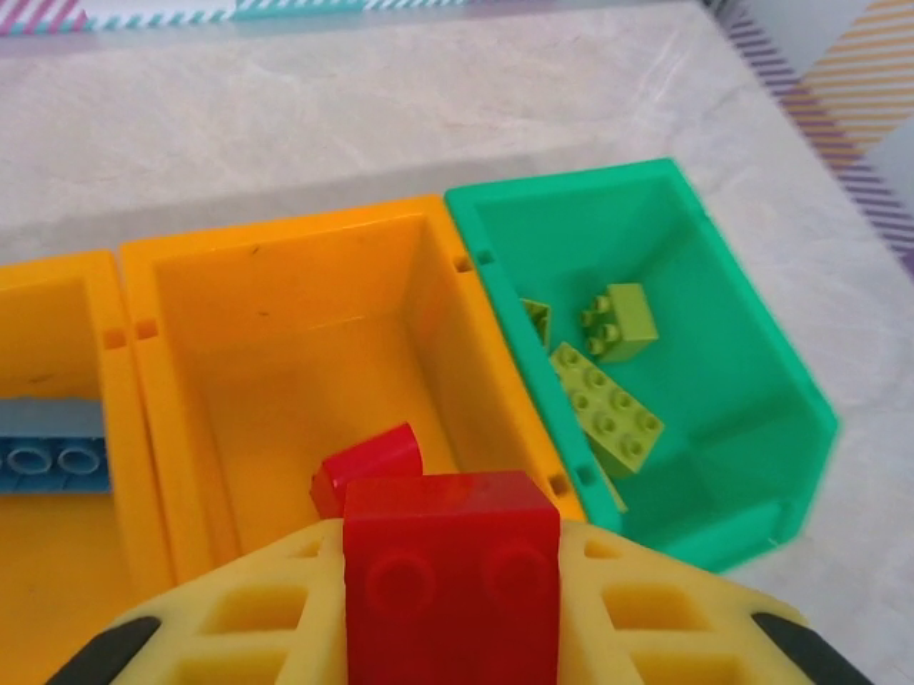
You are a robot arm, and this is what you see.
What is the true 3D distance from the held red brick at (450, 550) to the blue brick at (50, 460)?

About 19.7 centimetres.

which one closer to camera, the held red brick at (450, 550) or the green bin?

The held red brick.

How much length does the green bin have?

About 18.6 centimetres.

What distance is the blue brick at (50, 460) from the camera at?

About 20.2 centimetres.

